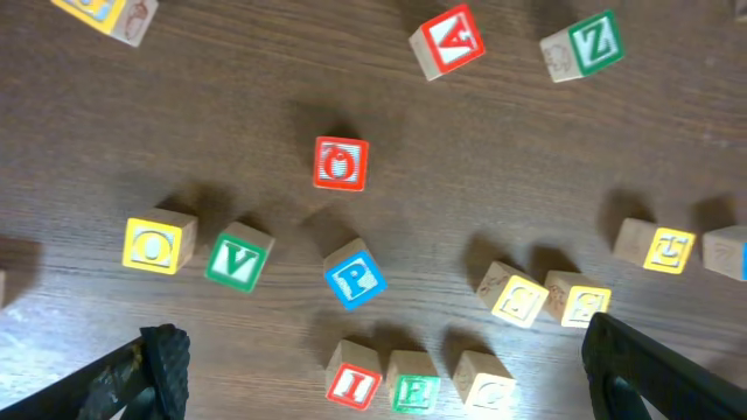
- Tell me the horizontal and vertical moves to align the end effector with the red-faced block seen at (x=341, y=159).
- Left: 19 millimetres, up: 1 millimetre.
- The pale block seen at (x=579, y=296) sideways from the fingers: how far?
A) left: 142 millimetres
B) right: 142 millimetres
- B)
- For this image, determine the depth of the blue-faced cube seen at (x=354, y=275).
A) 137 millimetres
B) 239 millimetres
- B)
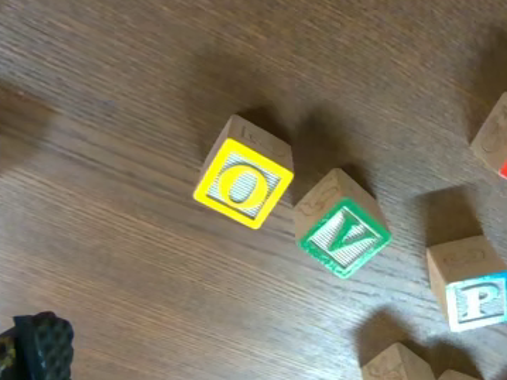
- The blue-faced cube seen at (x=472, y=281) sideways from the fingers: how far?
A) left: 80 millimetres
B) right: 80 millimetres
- B)
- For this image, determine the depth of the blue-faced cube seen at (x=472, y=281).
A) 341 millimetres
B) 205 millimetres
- B)
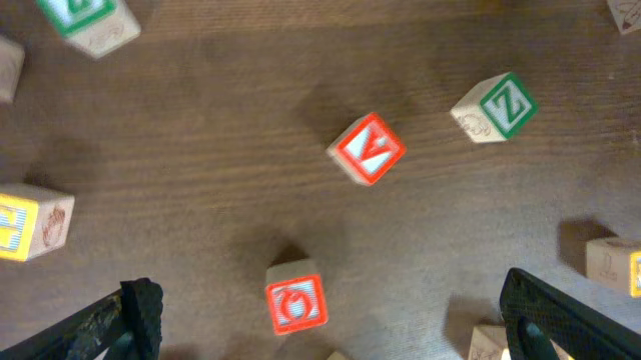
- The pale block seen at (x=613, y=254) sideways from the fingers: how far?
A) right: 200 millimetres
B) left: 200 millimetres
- A)
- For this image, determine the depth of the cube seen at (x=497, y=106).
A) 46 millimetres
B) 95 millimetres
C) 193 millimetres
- C)
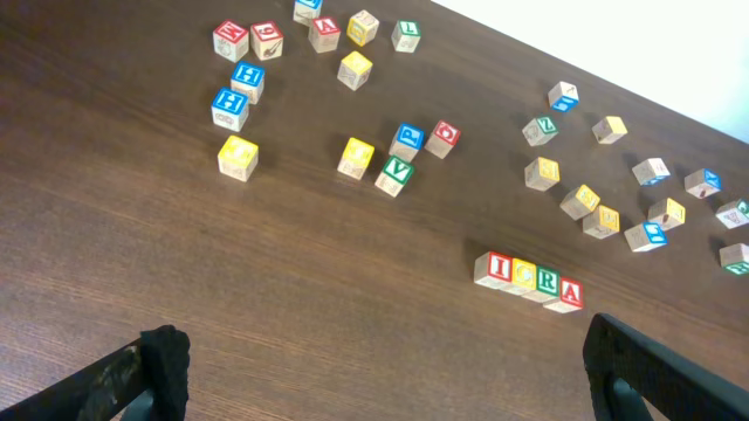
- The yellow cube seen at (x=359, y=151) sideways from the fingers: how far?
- Left: 17 millimetres.
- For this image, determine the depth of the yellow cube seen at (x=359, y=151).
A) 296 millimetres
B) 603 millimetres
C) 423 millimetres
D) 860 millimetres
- C)
